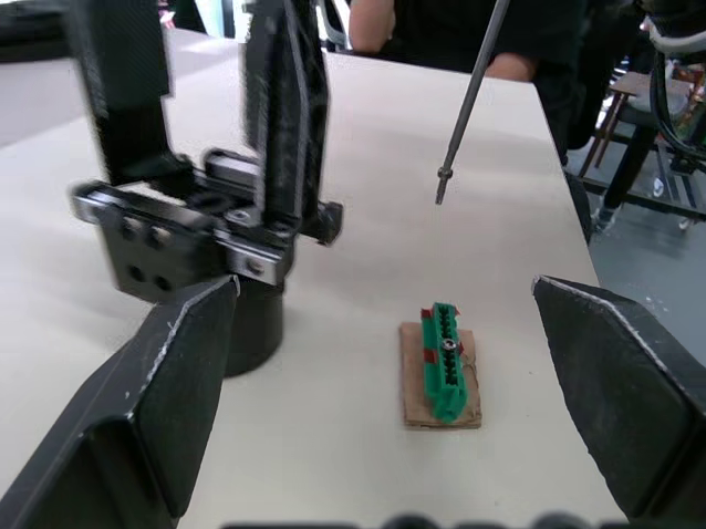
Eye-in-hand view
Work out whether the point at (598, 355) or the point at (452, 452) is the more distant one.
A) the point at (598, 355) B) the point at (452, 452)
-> B
